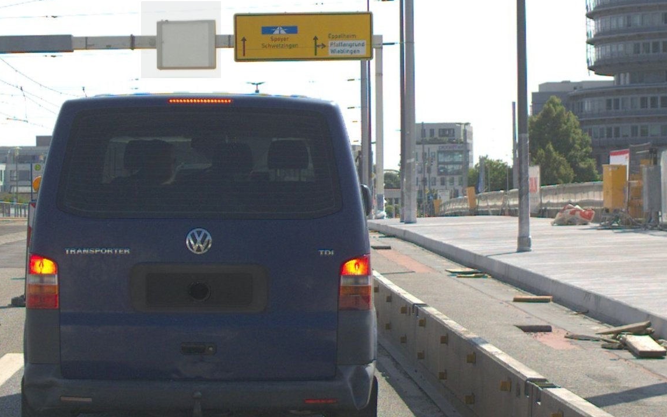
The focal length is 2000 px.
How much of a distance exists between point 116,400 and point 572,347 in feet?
33.4

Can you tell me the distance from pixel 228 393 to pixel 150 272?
0.72 m

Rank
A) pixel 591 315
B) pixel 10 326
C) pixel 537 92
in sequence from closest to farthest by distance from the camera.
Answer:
pixel 10 326
pixel 591 315
pixel 537 92

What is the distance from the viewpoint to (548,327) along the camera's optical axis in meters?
20.8

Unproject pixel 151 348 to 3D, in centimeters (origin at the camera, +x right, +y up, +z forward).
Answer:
(-90, -69, 991)

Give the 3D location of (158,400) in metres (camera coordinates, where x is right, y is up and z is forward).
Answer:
(-0.87, -0.94, 9.86)

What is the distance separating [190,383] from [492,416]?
254cm

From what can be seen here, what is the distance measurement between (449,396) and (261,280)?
4.35 meters

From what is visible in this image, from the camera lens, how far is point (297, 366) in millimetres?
9983

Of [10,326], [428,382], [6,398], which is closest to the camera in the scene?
[6,398]

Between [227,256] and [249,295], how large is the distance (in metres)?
0.28

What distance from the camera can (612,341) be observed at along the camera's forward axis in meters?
19.9

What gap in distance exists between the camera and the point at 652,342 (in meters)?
19.2

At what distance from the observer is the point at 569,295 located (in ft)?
87.2

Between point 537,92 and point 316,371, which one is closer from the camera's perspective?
point 316,371

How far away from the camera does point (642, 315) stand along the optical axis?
70.5 ft

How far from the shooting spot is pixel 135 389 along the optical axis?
9934mm

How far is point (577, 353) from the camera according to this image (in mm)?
17997

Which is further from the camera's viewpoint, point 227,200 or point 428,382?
point 428,382

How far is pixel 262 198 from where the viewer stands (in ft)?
32.8

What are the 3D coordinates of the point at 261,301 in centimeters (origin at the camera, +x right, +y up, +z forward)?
(-36, -47, 1005)

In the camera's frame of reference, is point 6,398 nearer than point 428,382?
Yes

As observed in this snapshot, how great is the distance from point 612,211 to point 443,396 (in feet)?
123
